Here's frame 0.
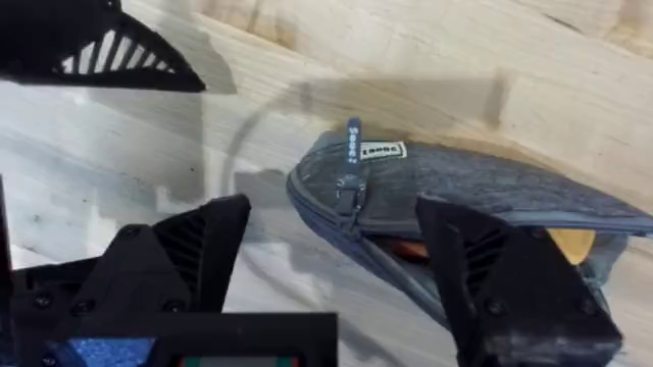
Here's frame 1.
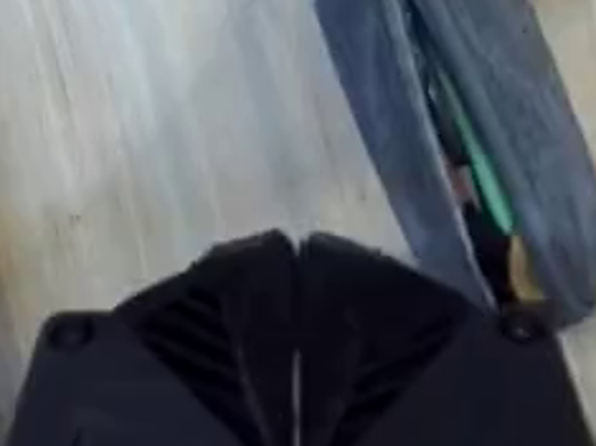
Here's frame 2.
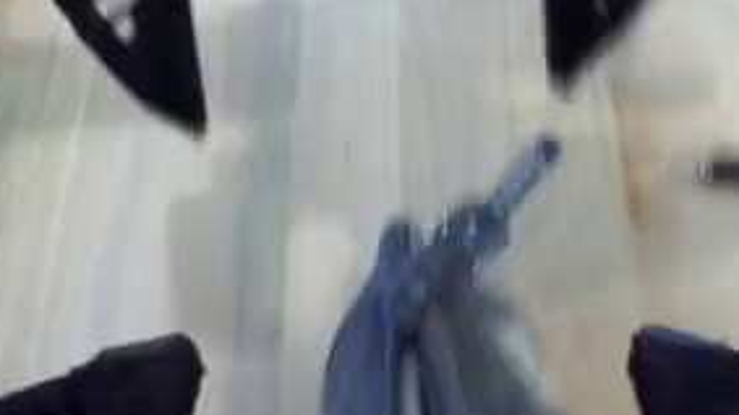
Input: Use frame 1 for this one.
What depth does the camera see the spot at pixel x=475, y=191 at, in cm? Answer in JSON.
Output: {"value_cm": 36.2}
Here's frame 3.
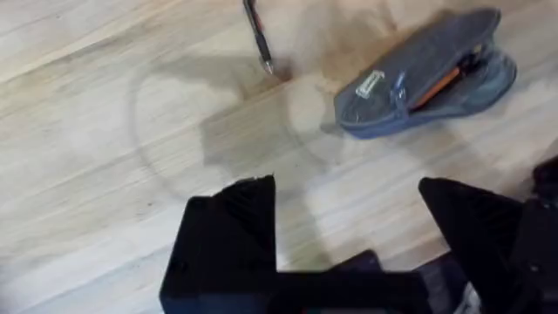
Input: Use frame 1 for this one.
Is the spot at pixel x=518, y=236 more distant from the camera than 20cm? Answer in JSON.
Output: {"value": true}
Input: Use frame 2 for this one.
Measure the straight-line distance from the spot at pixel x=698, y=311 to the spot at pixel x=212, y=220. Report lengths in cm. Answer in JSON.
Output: {"value_cm": 19.3}
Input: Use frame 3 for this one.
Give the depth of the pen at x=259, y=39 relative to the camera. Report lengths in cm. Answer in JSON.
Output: {"value_cm": 41.1}
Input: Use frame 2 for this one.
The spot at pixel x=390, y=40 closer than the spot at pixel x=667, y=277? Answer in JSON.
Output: {"value": false}
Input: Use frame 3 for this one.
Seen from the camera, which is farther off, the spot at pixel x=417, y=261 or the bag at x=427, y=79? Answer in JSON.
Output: {"value": "spot at pixel x=417, y=261"}
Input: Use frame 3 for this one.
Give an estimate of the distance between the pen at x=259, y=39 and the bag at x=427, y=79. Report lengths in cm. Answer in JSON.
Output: {"value_cm": 21.4}
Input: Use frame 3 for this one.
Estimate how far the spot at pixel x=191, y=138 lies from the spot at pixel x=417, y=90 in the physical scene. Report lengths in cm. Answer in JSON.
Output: {"value_cm": 29.1}
